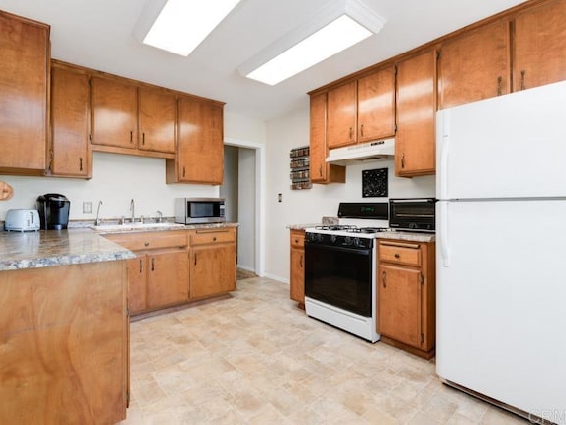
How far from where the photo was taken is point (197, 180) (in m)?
3.63

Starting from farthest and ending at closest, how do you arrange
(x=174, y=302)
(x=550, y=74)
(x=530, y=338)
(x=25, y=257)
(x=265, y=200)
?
1. (x=265, y=200)
2. (x=174, y=302)
3. (x=550, y=74)
4. (x=530, y=338)
5. (x=25, y=257)

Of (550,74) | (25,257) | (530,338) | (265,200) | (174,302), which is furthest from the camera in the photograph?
(265,200)

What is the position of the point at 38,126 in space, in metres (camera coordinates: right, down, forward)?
(-1.83, -0.64, 2.12)

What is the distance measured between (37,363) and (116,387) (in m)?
0.36

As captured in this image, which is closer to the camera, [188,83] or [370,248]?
[370,248]

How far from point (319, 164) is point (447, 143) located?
1619mm

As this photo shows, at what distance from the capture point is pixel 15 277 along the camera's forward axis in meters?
1.13

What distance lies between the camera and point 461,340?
1800mm

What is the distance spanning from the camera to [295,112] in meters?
4.13

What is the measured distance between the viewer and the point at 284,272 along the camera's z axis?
4.36m

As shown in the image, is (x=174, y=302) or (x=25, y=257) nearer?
(x=25, y=257)

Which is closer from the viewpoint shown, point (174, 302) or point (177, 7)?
point (177, 7)

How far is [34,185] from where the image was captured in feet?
9.16

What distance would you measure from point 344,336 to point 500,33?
259 cm

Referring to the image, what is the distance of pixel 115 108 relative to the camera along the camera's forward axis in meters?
2.99

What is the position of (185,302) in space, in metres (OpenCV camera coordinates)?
(-1.08, 1.00, 3.20)

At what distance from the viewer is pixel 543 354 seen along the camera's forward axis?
1.52 m

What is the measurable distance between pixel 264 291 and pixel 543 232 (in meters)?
2.98

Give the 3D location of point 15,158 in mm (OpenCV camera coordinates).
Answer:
(-1946, -395, 2060)

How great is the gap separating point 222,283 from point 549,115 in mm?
3151

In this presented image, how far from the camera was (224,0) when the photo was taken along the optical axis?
1739 mm

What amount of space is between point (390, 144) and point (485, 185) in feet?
3.59
